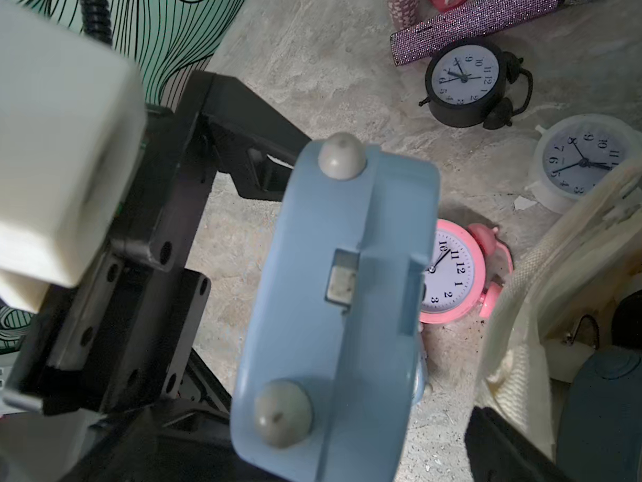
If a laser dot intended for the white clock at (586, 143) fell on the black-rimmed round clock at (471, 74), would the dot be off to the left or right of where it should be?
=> Left.
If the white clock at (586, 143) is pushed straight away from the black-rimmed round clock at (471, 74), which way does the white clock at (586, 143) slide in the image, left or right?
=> Right.
